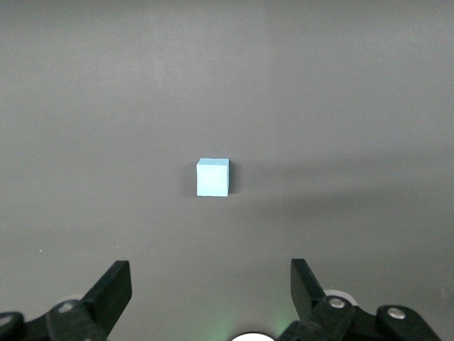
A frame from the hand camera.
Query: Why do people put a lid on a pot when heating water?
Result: A lid keeps the heat in, so the water boils sooner.
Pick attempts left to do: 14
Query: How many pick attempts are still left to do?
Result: There are 14 pick attempts left to do.
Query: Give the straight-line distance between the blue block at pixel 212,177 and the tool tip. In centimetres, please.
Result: 35.8
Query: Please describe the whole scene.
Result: A small pale blue cube sits alone on a plain grey surface, with soft shadows beside it. Two black gripper fingers reach in from the bottom corners, and a bright white rounded shape shows at the bottom edge.
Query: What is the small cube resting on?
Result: A plain grey surface.
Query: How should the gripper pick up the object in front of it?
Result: Grip it gently by opposite sides.
